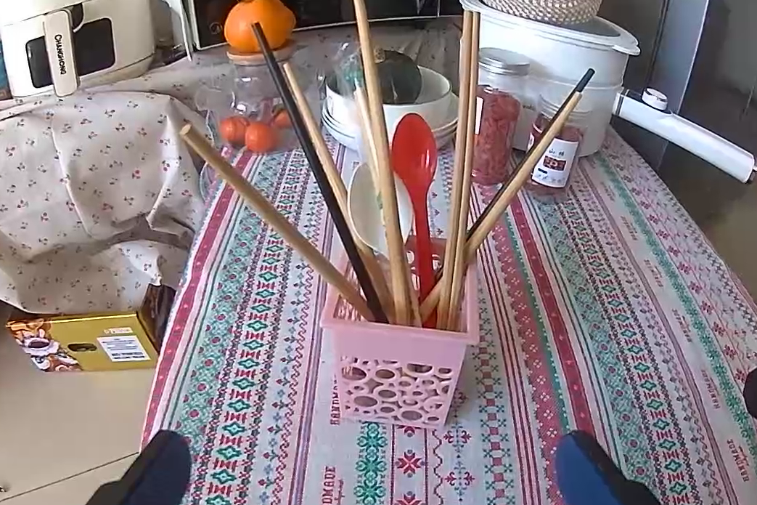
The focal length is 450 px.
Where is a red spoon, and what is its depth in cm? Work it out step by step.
Location: (418, 174)
Endpoints: (413, 113), (417, 287)
Span in pixels = sqrt((417 - 413)^2 + (287 - 113)^2) = 174 px
Physical span ≈ 10.1 cm
Distance = focal length * physical span / span in pixels = 450 * 10.1 / 174 = 26.1 cm
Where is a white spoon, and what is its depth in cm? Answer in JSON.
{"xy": [367, 206], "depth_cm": 24.4}
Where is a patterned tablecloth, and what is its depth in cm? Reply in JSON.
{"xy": [573, 304], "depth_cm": 36.1}
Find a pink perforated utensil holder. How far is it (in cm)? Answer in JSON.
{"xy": [400, 371], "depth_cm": 24.2}
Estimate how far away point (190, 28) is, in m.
0.456
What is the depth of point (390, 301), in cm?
25.2
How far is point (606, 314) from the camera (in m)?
0.353
